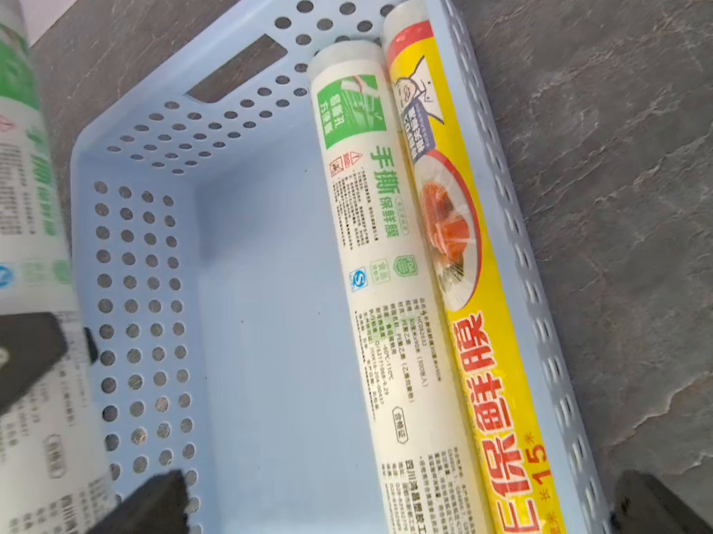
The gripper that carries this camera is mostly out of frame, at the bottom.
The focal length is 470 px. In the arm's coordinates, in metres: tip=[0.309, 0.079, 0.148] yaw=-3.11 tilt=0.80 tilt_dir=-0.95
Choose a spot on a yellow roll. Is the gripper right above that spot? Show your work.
Yellow roll: pixel (483, 376)
Going straight down, the gripper lands at: (521, 429)
Gap right in the picture ≈ -0.014 m
Gap up in the picture ≈ 0.018 m
Picture right, in the arm's axes = (cos(yaw), sin(yaw)) = (cos(-3.11), sin(-3.11)) = (-1.000, -0.032)
Picture up, in the arm's axes = (-sin(yaw), cos(yaw)) = (0.032, -1.000)
Move = gap right * picture right + gap up * picture up = -0.014 * (-1.000, -0.032) + 0.018 * (0.032, -1.000) = (0.015, -0.018) m
Goal = tip + move = (0.309, 0.079) + (0.015, -0.018) = (0.324, 0.061) m
Length of the move = sqrt(0.015^2 + (-0.018)^2) = 0.023 m
Lined up (within 0.02 m)? 0.023 >= 0.02, so no
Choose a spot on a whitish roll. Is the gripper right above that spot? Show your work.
Whitish roll: pixel (389, 305)
Going straight down, the gripper lands at: (521, 429)
Gap right in the picture ≈ -0.055 m
Gap up in the picture ≈ 0.045 m
Picture right, in the arm's axes = (cos(yaw), sin(yaw)) = (cos(-3.11), sin(-3.11)) = (-1.000, -0.032)
Picture up, in the arm's axes = (-sin(yaw), cos(yaw)) = (0.032, -1.000)
Move = gap right * picture right + gap up * picture up = -0.055 * (-1.000, -0.032) + 0.045 * (0.032, -1.000) = (0.056, -0.043) m
Goal = tip + move = (0.309, 0.079) + (0.056, -0.043) = (0.365, 0.036) m
Length of the move = sqrt(0.056^2 + (-0.043)^2) = 0.071 m
Lined up (within 0.02 m)? 0.071 >= 0.02, so no
